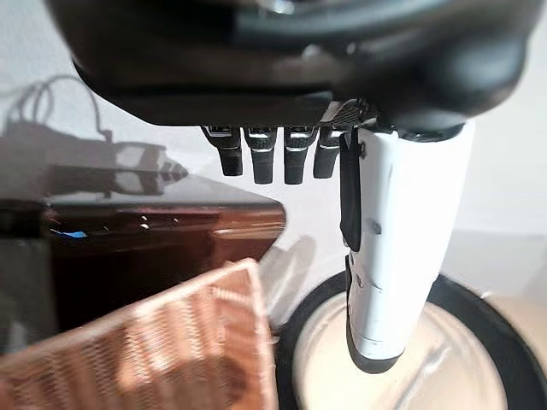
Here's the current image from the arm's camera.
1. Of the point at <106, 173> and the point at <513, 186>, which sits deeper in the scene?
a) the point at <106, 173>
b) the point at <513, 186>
b) the point at <513, 186>
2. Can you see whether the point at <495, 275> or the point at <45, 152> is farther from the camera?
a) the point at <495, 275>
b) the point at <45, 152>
a) the point at <495, 275>
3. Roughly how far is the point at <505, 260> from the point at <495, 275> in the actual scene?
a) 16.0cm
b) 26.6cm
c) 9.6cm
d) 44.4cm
c) 9.6cm
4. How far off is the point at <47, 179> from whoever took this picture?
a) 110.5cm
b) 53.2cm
b) 53.2cm
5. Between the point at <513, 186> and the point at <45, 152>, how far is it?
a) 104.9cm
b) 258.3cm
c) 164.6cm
c) 164.6cm
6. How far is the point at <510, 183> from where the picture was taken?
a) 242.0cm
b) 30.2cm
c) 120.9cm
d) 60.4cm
c) 120.9cm
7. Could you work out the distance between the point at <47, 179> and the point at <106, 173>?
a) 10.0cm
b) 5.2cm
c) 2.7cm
a) 10.0cm
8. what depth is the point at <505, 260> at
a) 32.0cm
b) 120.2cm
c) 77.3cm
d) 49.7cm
b) 120.2cm
